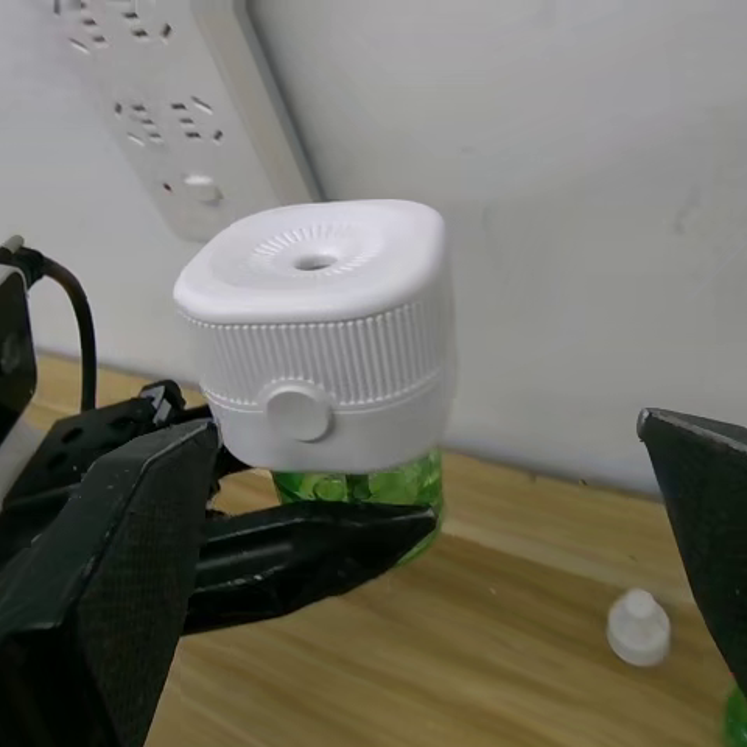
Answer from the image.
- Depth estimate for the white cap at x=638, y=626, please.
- 0.270 m.
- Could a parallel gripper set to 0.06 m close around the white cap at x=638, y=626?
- Yes.
